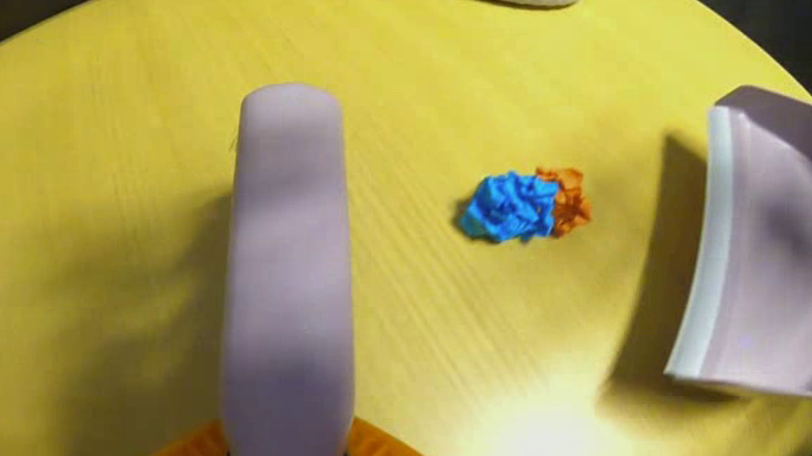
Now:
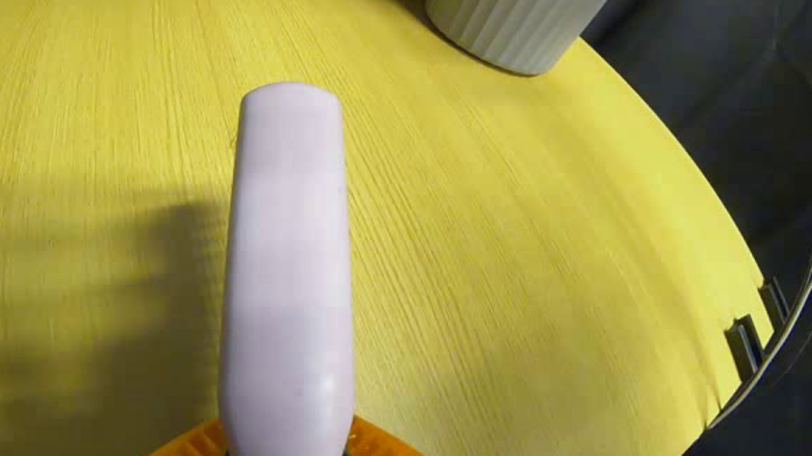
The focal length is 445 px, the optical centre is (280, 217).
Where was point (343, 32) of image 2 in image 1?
[323, 21]
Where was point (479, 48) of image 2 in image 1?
out of view
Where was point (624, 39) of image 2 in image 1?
out of view
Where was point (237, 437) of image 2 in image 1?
on the gripper
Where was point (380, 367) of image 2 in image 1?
out of view
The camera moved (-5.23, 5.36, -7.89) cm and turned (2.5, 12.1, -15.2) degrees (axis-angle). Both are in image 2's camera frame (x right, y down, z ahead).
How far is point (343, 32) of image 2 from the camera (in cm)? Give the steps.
In image 1: (323, 21)
Lens distortion: too large to triangulate
Depth by eye ≈ 38.7 cm
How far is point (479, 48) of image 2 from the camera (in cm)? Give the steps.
In image 1: out of view, so can't triangulate
Depth by eye ≈ 40.3 cm
